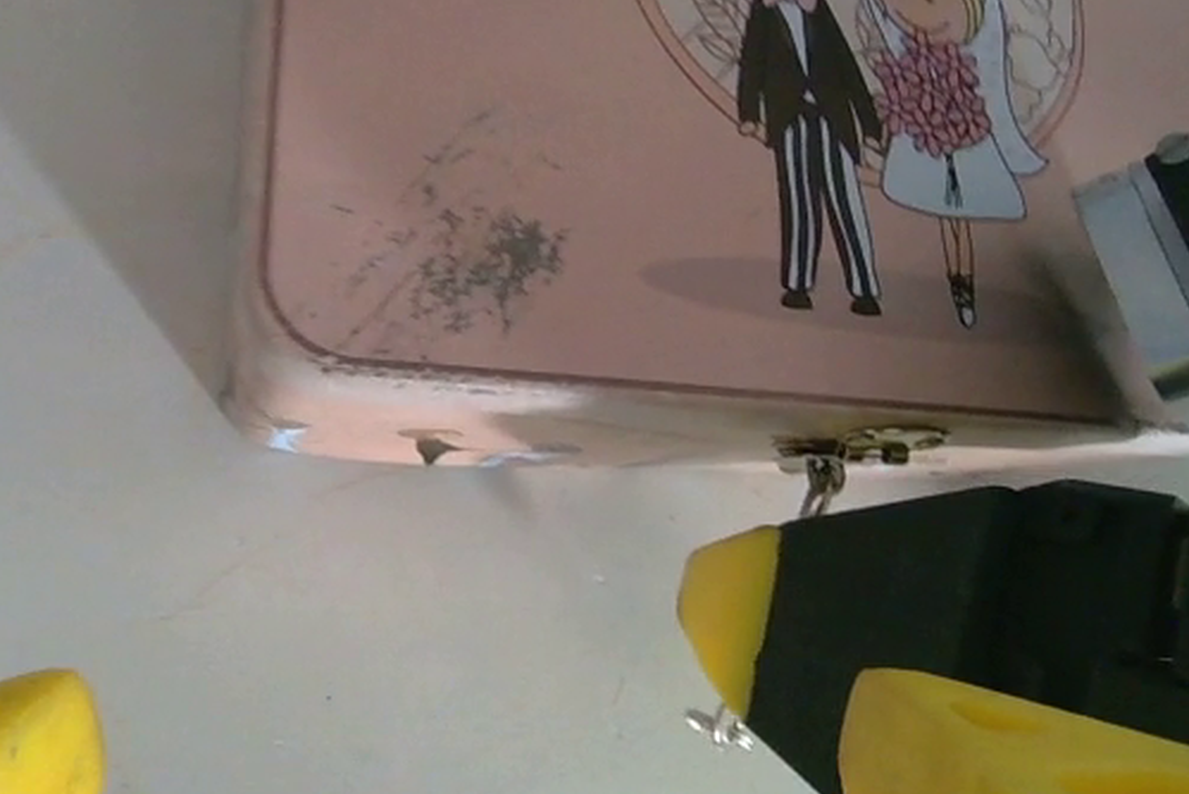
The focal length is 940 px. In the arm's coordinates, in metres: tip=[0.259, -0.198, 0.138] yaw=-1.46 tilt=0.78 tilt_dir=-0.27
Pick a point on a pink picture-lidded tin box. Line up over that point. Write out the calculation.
Pink picture-lidded tin box: at (456, 87)
Where the gripper would land: (280, 667)
Error right in the image ≈ 0.013 m
Error up in the image ≈ 0.096 m
Image right, in the arm's axes = (cos(yaw), sin(yaw)) = (cos(-1.46), sin(-1.46)) = (0.111, -0.994)
Image up, in the arm's axes = (-sin(yaw), cos(yaw)) = (0.994, 0.111)
Move = error right · image right + error up · image up = 0.013 · (0.111, -0.994) + 0.096 · (0.994, 0.111) = (0.097, -0.002) m
Target = tip + move = (0.259, -0.198) + (0.097, -0.002) = (0.356, -0.200) m
Length of the move = √(0.097² + (-0.002)²) = 0.097 m
Lined up to begin with (within 0.02 m)? 0.097 ≥ 0.02, so no
